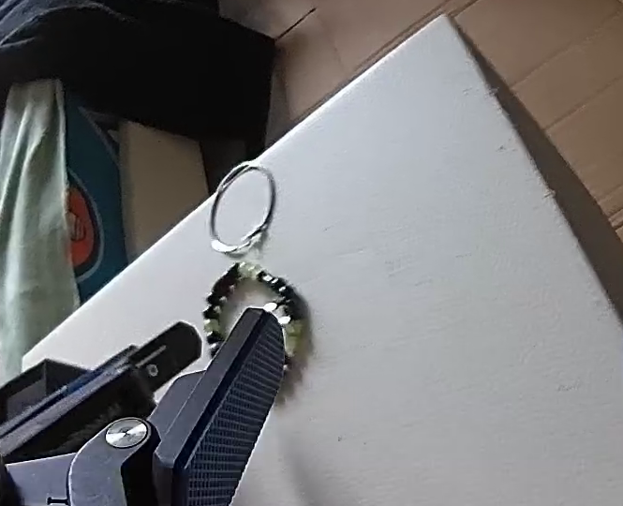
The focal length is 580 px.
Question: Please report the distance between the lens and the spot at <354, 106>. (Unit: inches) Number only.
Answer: 10.9

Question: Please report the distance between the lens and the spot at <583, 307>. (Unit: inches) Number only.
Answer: 7.0

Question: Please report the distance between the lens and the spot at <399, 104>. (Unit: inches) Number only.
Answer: 10.1

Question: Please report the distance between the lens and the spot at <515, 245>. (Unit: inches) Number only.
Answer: 7.9

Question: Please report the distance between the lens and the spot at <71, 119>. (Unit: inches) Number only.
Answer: 29.4

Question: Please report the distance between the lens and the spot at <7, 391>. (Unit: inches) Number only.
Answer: 13.8

